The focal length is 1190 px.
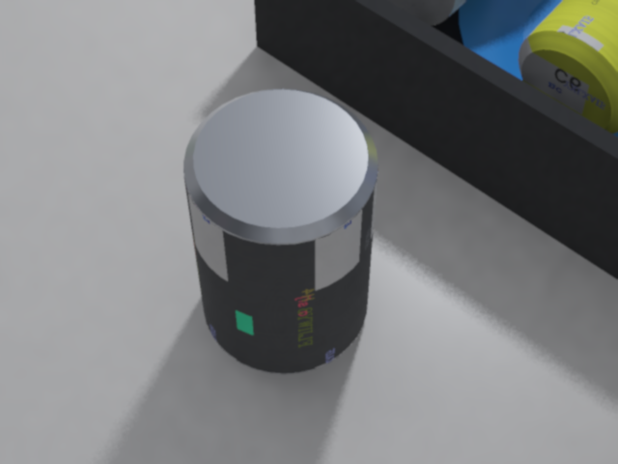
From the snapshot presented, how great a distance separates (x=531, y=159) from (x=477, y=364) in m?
0.095

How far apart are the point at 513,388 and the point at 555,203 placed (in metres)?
0.088

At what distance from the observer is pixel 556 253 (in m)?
0.555

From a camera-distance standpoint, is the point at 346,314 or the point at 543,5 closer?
the point at 346,314

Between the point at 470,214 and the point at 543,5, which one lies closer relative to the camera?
the point at 470,214

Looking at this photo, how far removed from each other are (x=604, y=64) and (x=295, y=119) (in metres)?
0.150

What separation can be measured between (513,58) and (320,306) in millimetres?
205

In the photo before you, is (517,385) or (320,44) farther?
(320,44)

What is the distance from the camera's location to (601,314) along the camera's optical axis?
537 mm

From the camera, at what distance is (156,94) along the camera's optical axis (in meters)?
0.611

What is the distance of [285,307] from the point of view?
1.539 feet

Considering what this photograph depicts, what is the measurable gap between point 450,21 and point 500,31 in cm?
3.1

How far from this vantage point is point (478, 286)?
54.5 cm

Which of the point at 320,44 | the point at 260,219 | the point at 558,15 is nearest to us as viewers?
the point at 260,219

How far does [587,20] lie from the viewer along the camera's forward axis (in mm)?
526

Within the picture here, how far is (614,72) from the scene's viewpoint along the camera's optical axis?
20.44 inches

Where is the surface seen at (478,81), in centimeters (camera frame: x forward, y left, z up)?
(52.1, -7.4, 6.6)

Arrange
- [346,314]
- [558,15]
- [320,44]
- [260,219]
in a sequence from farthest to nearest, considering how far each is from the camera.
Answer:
[320,44] > [558,15] > [346,314] > [260,219]

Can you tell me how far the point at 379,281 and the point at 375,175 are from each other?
109 mm

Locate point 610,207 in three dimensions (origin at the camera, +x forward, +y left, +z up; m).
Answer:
(0.516, -0.131, 0.011)

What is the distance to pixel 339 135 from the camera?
17.89 inches

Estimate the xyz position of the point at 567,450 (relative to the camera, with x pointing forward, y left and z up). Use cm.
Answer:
(50.0, -10.8, -9.2)

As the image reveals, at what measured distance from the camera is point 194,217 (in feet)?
1.485
